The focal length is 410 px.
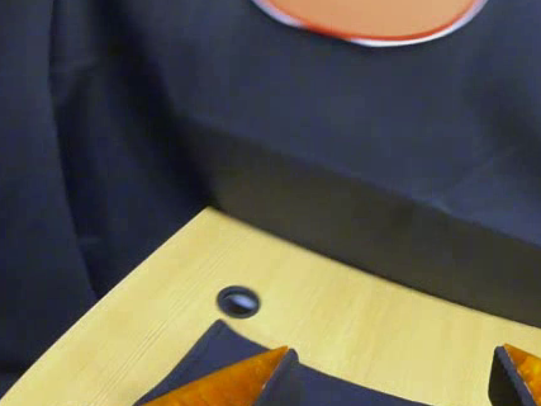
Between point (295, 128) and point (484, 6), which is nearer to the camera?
point (484, 6)

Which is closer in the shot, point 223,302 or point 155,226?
point 223,302

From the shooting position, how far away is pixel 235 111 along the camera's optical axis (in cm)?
46.4

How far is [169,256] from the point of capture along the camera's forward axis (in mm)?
543

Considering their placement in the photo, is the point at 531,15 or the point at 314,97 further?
the point at 314,97

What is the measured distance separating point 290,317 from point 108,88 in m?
0.441

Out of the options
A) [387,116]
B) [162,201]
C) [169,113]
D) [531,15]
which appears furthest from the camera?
[162,201]

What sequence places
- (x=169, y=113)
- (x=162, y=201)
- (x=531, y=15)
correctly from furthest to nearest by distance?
1. (x=162, y=201)
2. (x=169, y=113)
3. (x=531, y=15)

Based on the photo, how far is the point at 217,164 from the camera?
0.537 meters

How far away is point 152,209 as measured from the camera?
692 millimetres

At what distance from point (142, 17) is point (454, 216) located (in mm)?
470

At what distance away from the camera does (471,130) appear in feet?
1.184

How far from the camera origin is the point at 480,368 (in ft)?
1.402

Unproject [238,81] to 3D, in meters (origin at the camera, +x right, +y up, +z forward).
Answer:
(-0.042, 0.152, 0.444)

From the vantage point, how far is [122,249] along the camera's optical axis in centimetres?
76.2

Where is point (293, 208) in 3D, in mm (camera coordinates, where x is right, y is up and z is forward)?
(29, -8, 529)

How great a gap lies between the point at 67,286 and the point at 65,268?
0.047 metres

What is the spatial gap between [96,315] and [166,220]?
0.954 ft

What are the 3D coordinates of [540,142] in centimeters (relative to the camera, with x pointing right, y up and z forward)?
(26.3, 7.0, 33.3)

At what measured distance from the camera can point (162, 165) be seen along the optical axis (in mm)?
610

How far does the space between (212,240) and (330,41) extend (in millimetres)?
345

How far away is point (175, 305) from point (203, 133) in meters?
0.237

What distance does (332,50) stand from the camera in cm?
38.4
